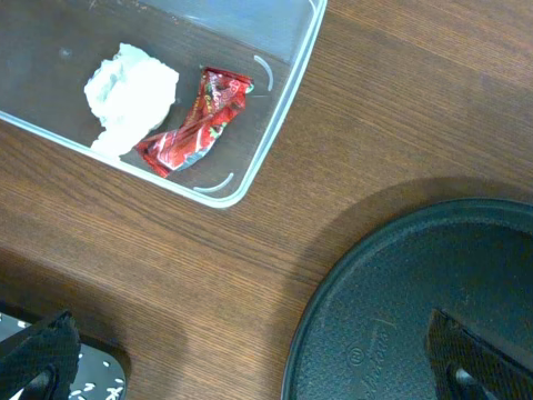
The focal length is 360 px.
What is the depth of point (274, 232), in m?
0.325
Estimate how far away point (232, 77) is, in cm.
31.8
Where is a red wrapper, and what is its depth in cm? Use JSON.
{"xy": [171, 150], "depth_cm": 29.7}
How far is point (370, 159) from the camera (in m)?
0.342
